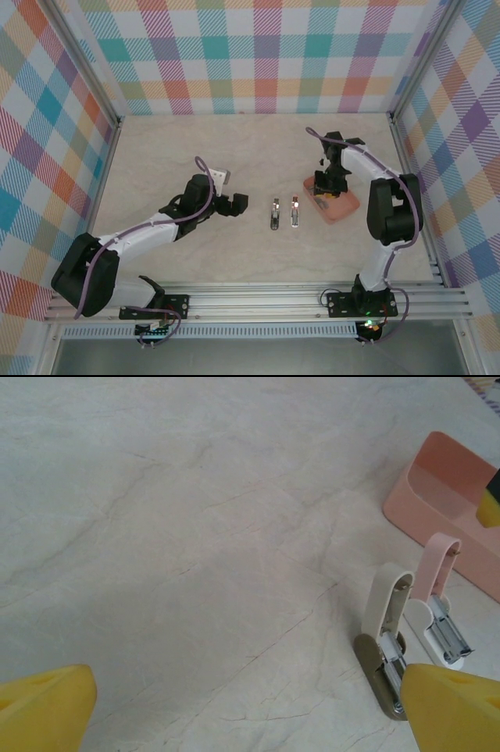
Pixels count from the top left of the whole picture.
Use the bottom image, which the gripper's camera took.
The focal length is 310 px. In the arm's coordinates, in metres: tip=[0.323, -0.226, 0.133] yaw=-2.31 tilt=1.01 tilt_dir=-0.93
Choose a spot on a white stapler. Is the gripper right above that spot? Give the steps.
White stapler: at (386, 611)
Where the gripper would land: (193, 713)
Offset right in the image ~ 0.128 m
Offset up in the image ~ 0.066 m
Image right, in the arm's axes = (cos(yaw), sin(yaw)) = (cos(-2.31), sin(-2.31)) = (-0.674, -0.739)
Image up, in the arm's axes = (-sin(yaw), cos(yaw)) = (0.739, -0.674)
Move = offset right * image right + offset up * image up = 0.128 * (-0.674, -0.739) + 0.066 * (0.739, -0.674) = (-0.037, -0.139) m
Goal = tip + move = (0.323, -0.226) + (-0.037, -0.139) = (0.286, -0.365) m
Distance to move = sqrt((-0.037)**2 + (-0.139)**2) = 0.144 m
Lined up (within 0.02 m)? 0.144 >= 0.02, so no
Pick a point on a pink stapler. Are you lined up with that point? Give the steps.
Pink stapler: at (437, 564)
Where the gripper would land: (193, 713)
Offset right in the image ~ 0.165 m
Offset up in the image ~ 0.098 m
Image right, in the arm's axes = (cos(yaw), sin(yaw)) = (cos(-2.31), sin(-2.31)) = (-0.674, -0.739)
Image up, in the arm's axes = (-sin(yaw), cos(yaw)) = (0.739, -0.674)
Move = offset right * image right + offset up * image up = 0.165 * (-0.674, -0.739) + 0.098 * (0.739, -0.674) = (-0.039, -0.188) m
Goal = tip + move = (0.323, -0.226) + (-0.039, -0.188) = (0.284, -0.414) m
Distance to move = sqrt((-0.039)**2 + (-0.188)**2) = 0.192 m
Lined up (within 0.02 m)? 0.192 >= 0.02, so no
